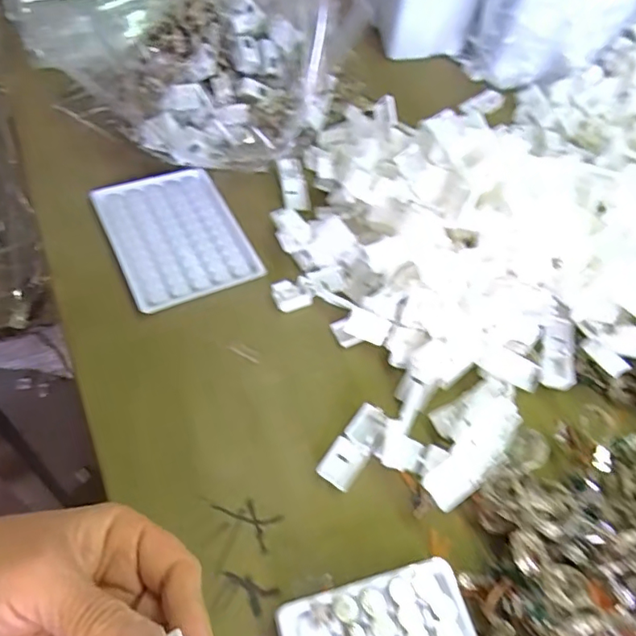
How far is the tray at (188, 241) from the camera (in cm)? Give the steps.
Endpoints: (151, 176), (203, 296)
Actual size ≈ 10.0 cm
Size in pixels = √((203 − 151)² + (296 − 176)²) = 131 px
Focal length ≈ 530 px
Distance from the camera = focal length × actual size / size in pixels = 530 × 10.0 / 131 = 40.5 cm
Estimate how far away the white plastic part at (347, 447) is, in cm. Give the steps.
Endpoints: (381, 410), (328, 482)
Actual size ≈ 5.6 cm
Size in pixels = √((381 − 328)² + (482 − 410)²) = 89 px
Distance from the camera = focal length × actual size / size in pixels = 530 × 5.6 / 89 = 33.3 cm
